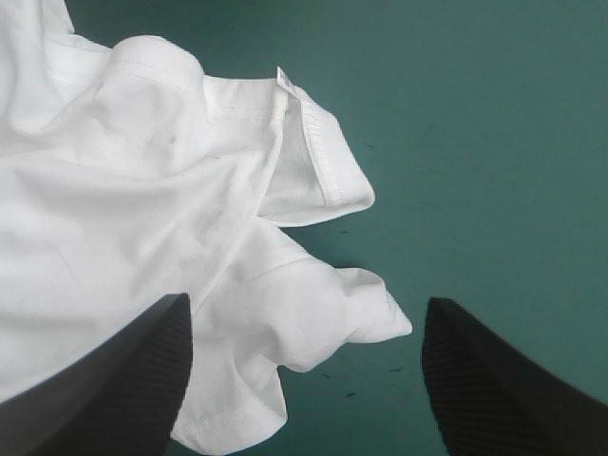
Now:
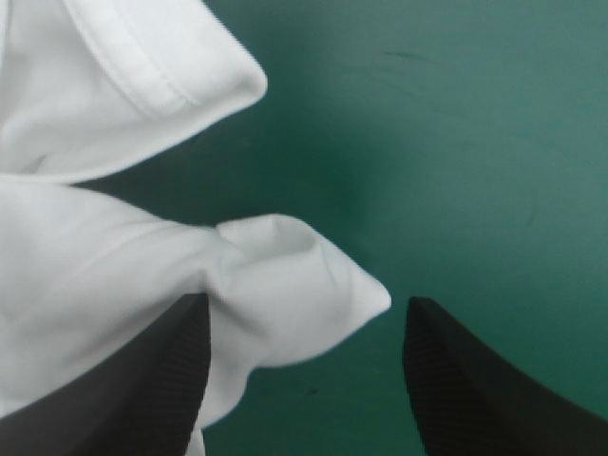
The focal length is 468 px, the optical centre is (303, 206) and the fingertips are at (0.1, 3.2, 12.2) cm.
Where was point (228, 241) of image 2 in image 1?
[339, 274]
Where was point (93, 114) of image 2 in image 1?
[307, 198]
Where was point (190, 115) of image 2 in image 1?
[338, 208]
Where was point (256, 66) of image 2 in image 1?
[372, 193]
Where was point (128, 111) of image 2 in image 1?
[320, 200]
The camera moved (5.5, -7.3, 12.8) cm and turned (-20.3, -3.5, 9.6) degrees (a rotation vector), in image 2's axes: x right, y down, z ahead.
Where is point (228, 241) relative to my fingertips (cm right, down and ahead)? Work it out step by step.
Same point in image 1: (339, 274)
Lens distortion: small
With the camera's turn undone = (339, 274) rotated by (20.3, 3.5, -9.6) degrees = (366, 97)
Disparity in y = 97 - 241 = -144 px
Pixels from centre = 97 - 206 = -109 px
Depth = (focal length * move down - pixels from centre * move ahead) / disparity = (468 * (-7.3) - (-109) * 12.8) / (-144) = (-3416.4 - (-1395.2)) / (-144) = -2021.2 / (-144) = 14.0 cm
Right of the camera = (x - centre x) * depth / focal length = (228 - 303) * 14.0 / 468 = -2.2 cm
Down from the camera = (y - centre y) * depth / focal length = (241 - 206) * 14.0 / 468 = 1.0 cm
From the fingertips = (right, down, depth) - fingertips = (-2.2, 1.0, 14.0) - (0.1, 3.2, 12.2) = (-2.3, -2.2, 1.8) cm
If I closed now, would that point be between the fingertips? no
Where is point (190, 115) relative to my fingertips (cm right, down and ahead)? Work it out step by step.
Same point in image 1: (338, 208)
Lens distortion: small
With the camera's turn undone = (338, 208) rotated by (20.3, 3.5, -9.6) degrees = (356, 26)
Disparity in x = 356 - 190 = 166 px
Pixels from centre = 356 - 303 = 53 px
Depth = (focal length * move right - pixels from centre * move ahead) / disparity = (468 * 5.5 - 53 * 12.8) / 166 = (2574 - 678.4) / 166 = 1895.6 / 166 = 11.4 cm
Right of the camera = (x - centre x) * depth / focal length = (190 - 303) * 11.4 / 468 = -2.8 cm
Down from the camera = (y - centre y) * depth / focal length = (115 - 206) * 11.4 / 468 = -2.2 cm
From the fingertips = (right, down, depth) - fingertips = (-2.8, -2.2, 11.4) - (0.1, 3.2, 12.2) = (-2.9, -5.4, -0.8) cm
If I closed now, would that point be between the fingertips? no
